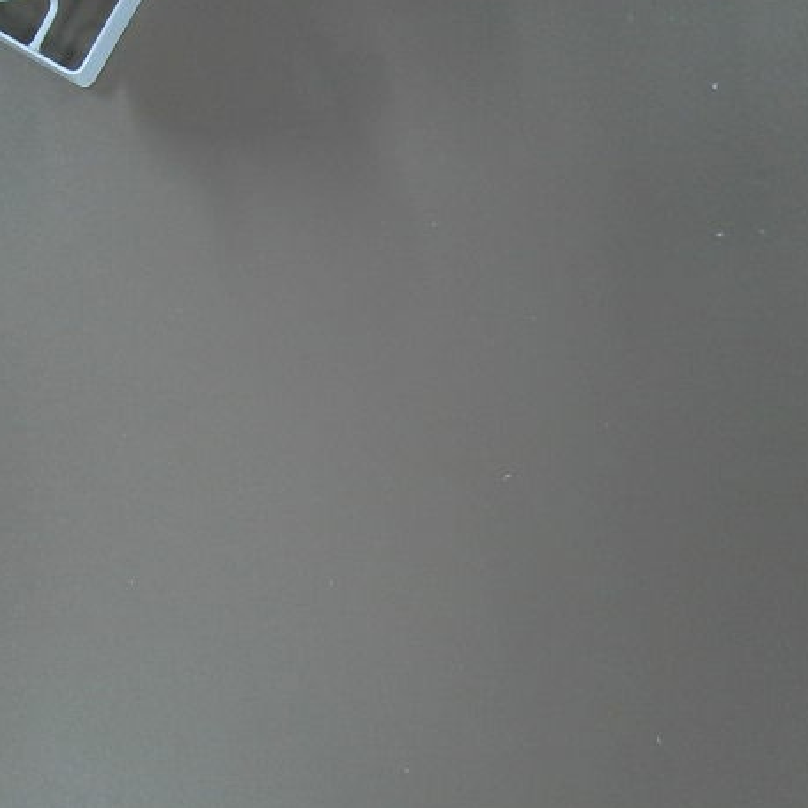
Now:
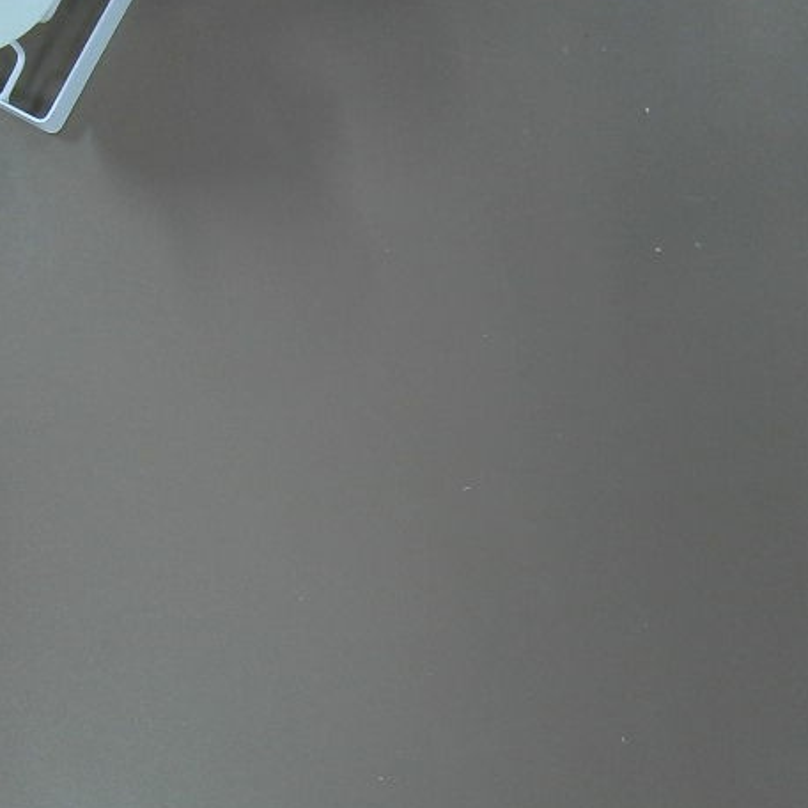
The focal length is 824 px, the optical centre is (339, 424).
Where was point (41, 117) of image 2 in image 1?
[73, 69]
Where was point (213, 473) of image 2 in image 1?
[243, 451]
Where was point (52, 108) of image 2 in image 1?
[85, 60]
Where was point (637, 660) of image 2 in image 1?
[674, 659]
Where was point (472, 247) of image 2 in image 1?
[522, 224]
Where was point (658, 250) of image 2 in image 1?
[717, 235]
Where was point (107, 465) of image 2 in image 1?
[132, 438]
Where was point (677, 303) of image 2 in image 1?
[734, 292]
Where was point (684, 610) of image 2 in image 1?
[726, 610]
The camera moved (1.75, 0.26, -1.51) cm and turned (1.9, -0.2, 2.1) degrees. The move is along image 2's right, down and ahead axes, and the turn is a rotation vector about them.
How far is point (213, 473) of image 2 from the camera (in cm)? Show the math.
Match in image 1: (243, 451)
Lens distortion: small
Without the rotation = (243, 451) rotated by (-1.9, 0.2, -2.1) degrees = (247, 482)
Shift in x = 247 - 213 = 34 px
Pixels from centre = 247 - 339 = -92 px
Depth = (focal length × move right - pixels from centre × move ahead) / shift = (824 × 1.75 - (-92) × (-1.51)) / 34 = (1442 - 138.92) / 34 = 1303.08 / 34 = 38.3 cm
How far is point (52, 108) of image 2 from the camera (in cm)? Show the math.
Match in image 1: (85, 60)
Lens distortion: small
Without the rotation = (85, 60) rotated by (-1.9, 0.2, -2.1) degrees = (79, 102)
Shift in x = 79 - 52 = 27 px
Pixels from centre = 79 - 339 = -260 px
Depth = (focal length × move right - pixels from centre × move ahead) / shift = (824 × 1.75 - (-260) × (-1.51)) / 27 = (1442 - 392.6) / 27 = 1049.4 / 27 = 38.9 cm
